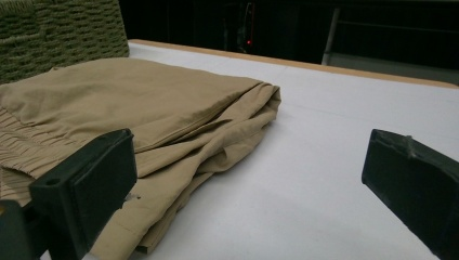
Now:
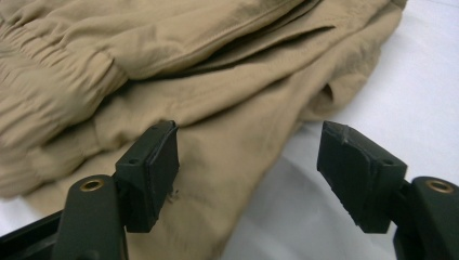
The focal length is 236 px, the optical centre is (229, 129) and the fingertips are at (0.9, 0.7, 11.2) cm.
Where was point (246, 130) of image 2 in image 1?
[175, 174]
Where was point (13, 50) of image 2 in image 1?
[26, 137]
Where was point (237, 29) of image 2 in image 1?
[180, 131]
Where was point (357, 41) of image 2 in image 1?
[239, 126]
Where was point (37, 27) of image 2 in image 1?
[46, 128]
